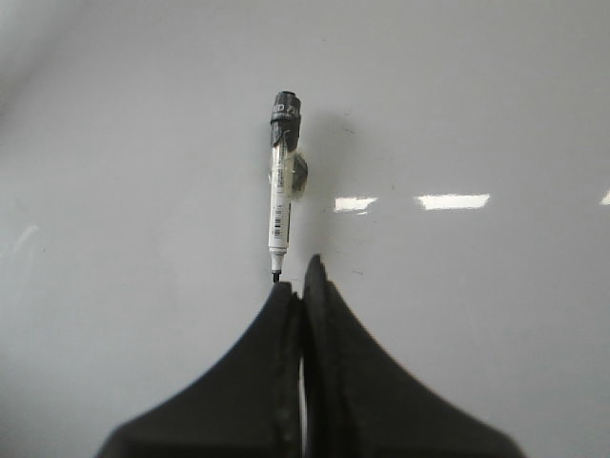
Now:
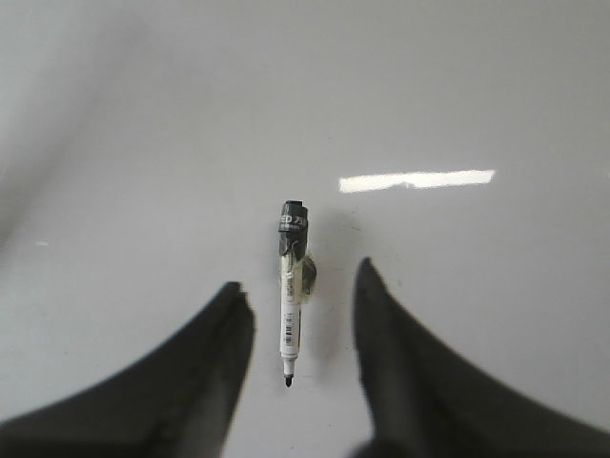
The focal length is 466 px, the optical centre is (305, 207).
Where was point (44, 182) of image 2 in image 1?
[33, 76]
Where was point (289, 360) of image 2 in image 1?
[277, 254]
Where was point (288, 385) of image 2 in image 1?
[275, 282]
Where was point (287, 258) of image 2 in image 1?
[278, 148]
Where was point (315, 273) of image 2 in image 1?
[306, 172]
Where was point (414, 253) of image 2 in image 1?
[408, 157]
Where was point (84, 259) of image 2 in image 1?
[69, 153]
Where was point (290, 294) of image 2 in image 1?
[280, 185]
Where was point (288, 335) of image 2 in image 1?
[277, 227]
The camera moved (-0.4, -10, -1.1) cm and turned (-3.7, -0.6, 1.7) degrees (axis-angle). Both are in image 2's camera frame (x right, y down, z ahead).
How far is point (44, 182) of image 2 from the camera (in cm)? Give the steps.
In image 1: (33, 76)
Lens distortion: small
Without the rotation = (33, 76) rotated by (3.7, 0.6, -1.7) degrees = (30, 52)
Parallax in y = 52 - 182 = -130 px
Pixels from centre = 52 - 207 = -155 px
Depth = (focal length * move down - pixels from centre * move ahead) / parallax = (466 * (-10) - (-155) * (-1.1)) / (-130) = (-4660 - 170.5) / (-130) = -4830.5 / (-130) = 37.2 cm
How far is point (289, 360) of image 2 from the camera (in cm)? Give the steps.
In image 1: (277, 254)
Lens distortion: small
Without the rotation = (277, 254) rotated by (3.7, 0.6, -1.7) degrees = (283, 224)
Parallax in y = 224 - 360 = -136 px
Pixels from centre = 224 - 207 = 17 px
Depth = (focal length * move down - pixels from centre * move ahead) / parallax = (466 * (-10) - 17 * (-1.1)) / (-136) = (-4660 - (-18.7)) / (-136) = -4641.3 / (-136) = 34.1 cm
